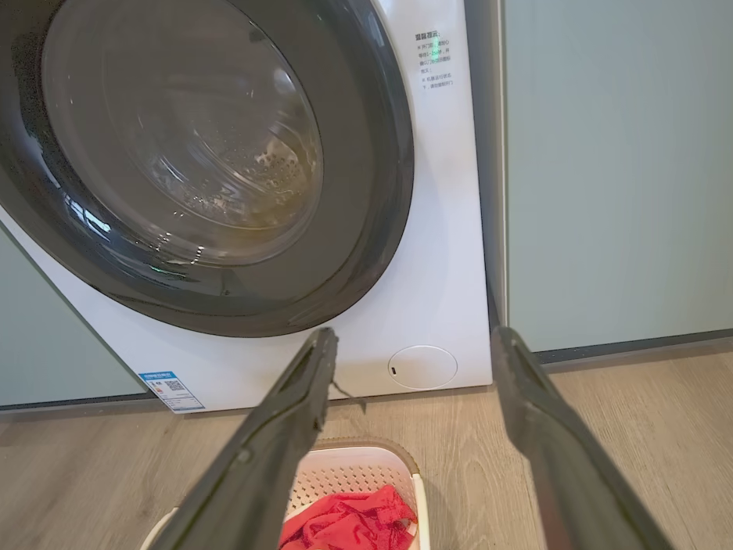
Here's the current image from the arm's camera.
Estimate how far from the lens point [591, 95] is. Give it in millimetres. 376mm
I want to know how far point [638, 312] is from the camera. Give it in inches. 21.0in
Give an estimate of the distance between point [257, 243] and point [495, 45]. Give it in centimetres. 35.5cm
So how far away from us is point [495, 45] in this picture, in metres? 0.362m
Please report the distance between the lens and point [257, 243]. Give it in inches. 20.2in
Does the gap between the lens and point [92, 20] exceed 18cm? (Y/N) Y
